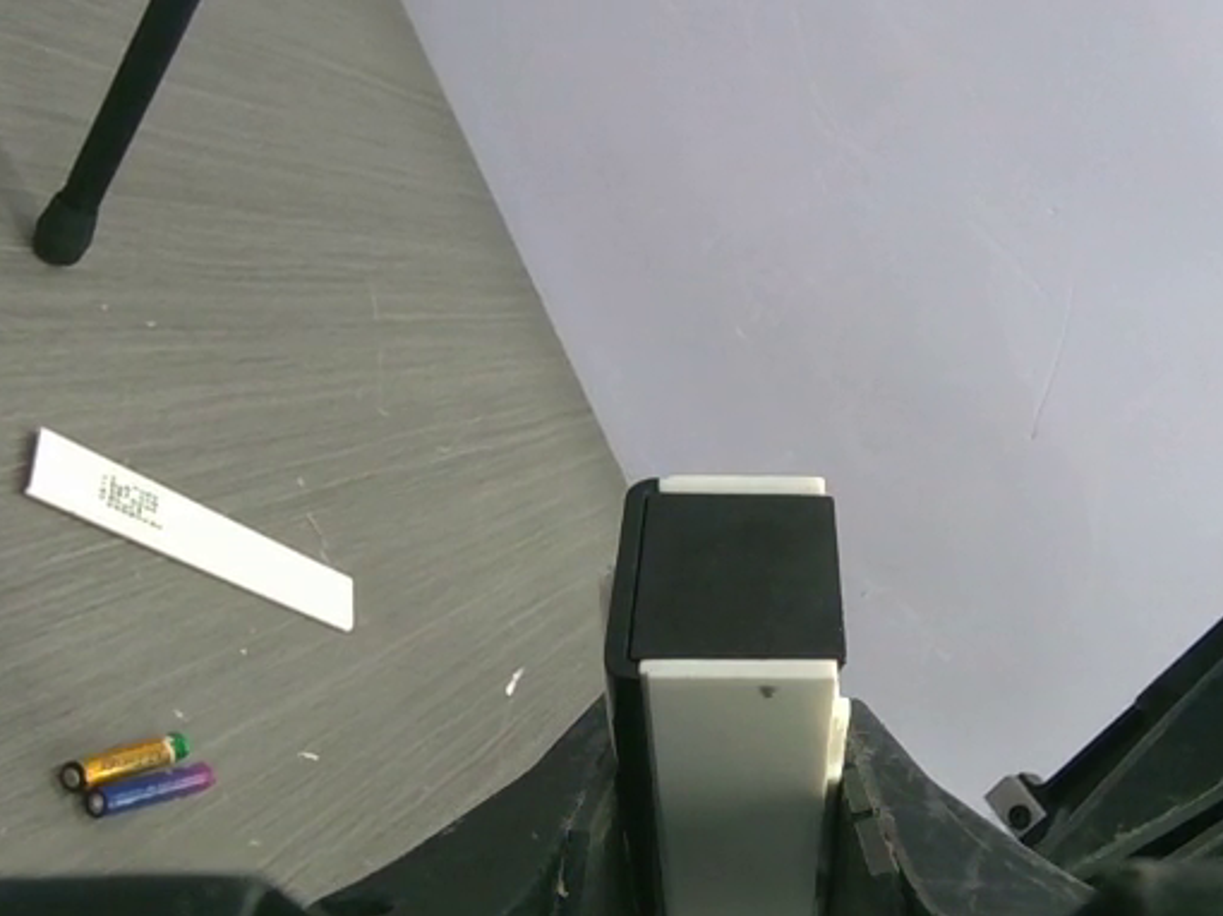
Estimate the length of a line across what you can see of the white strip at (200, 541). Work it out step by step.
Real size ≈ 14.8 cm
Endpoints: (34, 460), (351, 614)
Apparent size = √((351 − 34)² + (614 − 460)²) = 352 px
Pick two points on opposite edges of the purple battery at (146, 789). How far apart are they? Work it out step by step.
Real size ≈ 4.3 cm
Endpoints: (83, 804), (212, 774)
Apparent size = √((212 − 83)² + (804 − 774)²) = 132 px
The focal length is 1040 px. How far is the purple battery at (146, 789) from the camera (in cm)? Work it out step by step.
Distance from the camera = focal length × real size ÷ apparent size = 1040 × 4.3 ÷ 132 = 33.9 cm
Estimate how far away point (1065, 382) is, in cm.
78.7
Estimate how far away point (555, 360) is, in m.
0.814
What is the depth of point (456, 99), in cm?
83.2
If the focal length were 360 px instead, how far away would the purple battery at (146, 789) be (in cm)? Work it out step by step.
Distance from the camera = focal length × real size ÷ apparent size = 360 × 4.3 ÷ 132 = 11.7 cm
